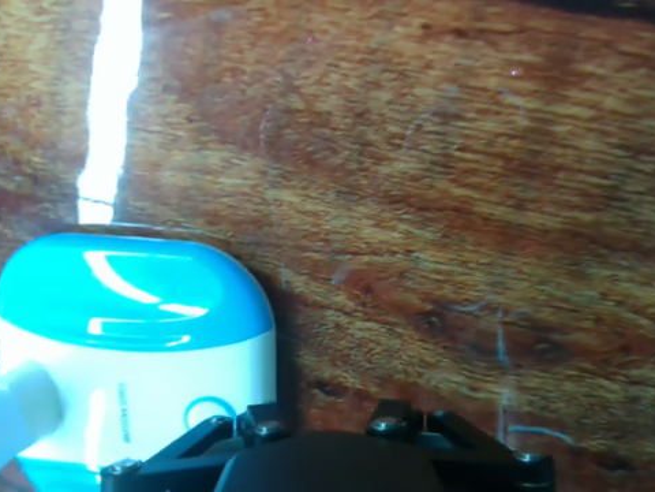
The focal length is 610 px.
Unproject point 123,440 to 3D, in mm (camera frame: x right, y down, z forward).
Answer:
(-107, 102, 329)

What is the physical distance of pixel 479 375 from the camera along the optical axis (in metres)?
0.314

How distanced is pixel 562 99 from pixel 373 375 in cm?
16.5

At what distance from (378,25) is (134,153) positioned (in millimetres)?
141

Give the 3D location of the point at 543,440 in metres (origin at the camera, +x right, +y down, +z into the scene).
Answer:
(0.111, 0.099, 0.316)

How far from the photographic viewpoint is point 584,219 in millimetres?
283

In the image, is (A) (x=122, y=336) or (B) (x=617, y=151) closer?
(B) (x=617, y=151)

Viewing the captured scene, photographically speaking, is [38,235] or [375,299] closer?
[375,299]

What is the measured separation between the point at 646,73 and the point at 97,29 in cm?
25.7

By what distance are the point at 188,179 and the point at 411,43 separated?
0.131 metres

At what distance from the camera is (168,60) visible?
1.004 ft

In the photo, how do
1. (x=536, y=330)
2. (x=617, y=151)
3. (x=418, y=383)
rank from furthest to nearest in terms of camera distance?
(x=418, y=383), (x=536, y=330), (x=617, y=151)

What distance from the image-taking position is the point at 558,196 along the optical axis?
0.929 feet

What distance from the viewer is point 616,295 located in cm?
28.9

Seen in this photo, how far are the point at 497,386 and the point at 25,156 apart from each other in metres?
0.277

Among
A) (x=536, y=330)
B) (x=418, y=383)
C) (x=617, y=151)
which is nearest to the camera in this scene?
(x=617, y=151)

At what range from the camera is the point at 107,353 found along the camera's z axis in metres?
0.318

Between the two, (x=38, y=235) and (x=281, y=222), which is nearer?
(x=281, y=222)

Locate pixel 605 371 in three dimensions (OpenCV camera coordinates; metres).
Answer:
(0.135, 0.061, 0.300)

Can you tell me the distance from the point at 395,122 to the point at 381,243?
6.0 centimetres

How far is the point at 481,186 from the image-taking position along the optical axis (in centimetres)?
28.9

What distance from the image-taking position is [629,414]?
303 mm

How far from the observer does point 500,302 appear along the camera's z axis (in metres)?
0.302
